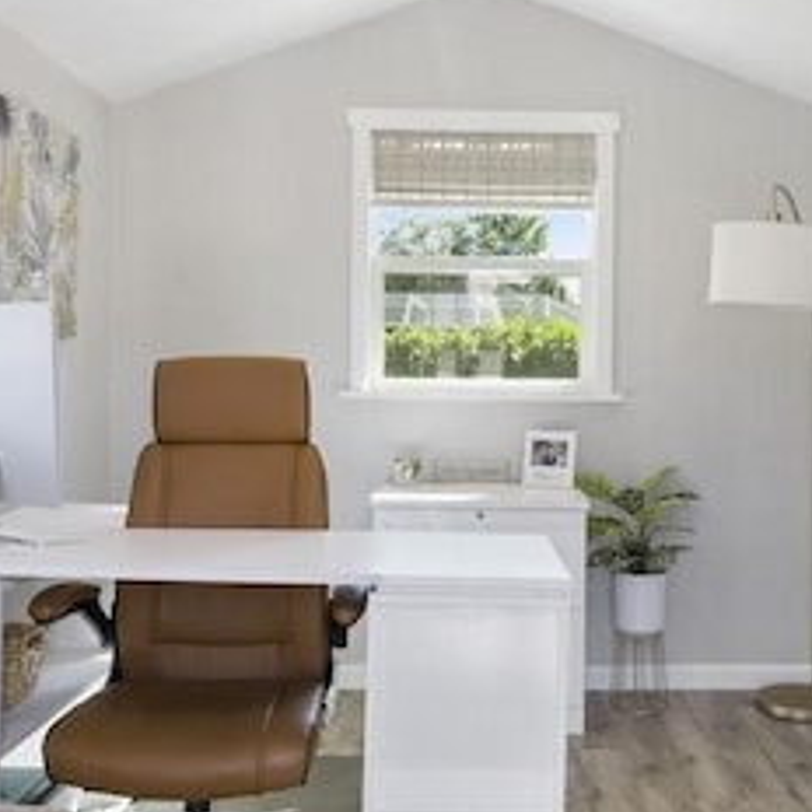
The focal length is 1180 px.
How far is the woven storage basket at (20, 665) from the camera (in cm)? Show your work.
Opposite edges: (16, 622), (14, 708)
Physical size ≈ 19.3 cm
Size in pixels = sqrt((16 - 14)^2 + (708 - 622)^2) = 86 px
Depth = focal length * physical size / size in pixels = 1180 * 19.3 / 86 = 264.8 cm
